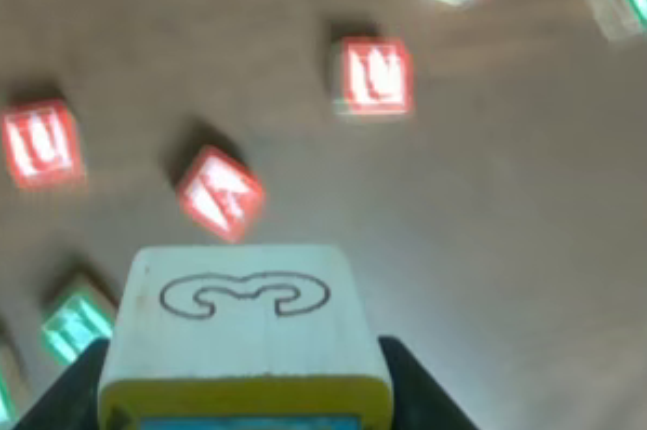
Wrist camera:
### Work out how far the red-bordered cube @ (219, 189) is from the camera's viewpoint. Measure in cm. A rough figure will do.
33 cm

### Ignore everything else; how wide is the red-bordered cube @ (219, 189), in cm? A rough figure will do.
4 cm

